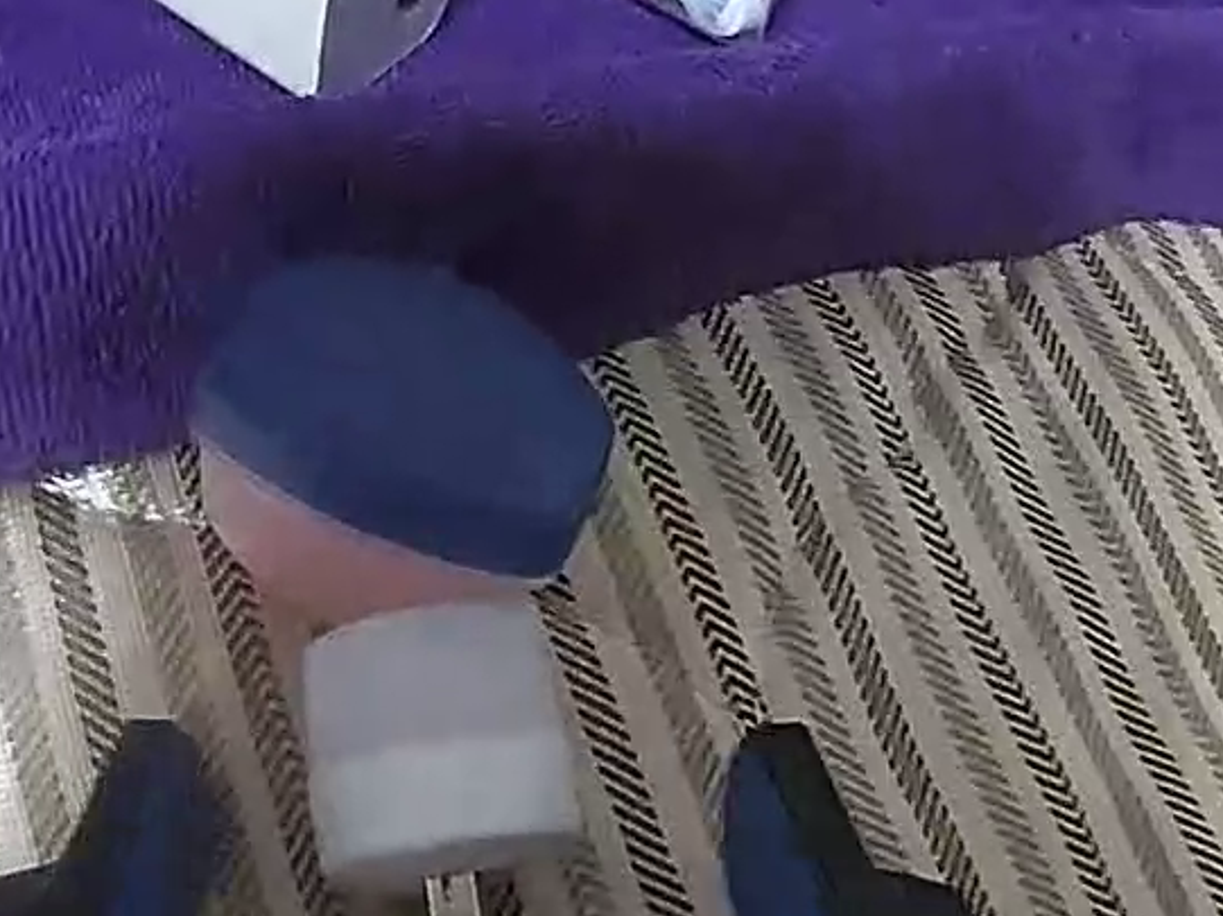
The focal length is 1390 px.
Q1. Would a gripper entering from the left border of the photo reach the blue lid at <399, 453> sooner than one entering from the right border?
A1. yes

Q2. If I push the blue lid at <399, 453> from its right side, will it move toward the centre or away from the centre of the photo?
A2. away from the centre

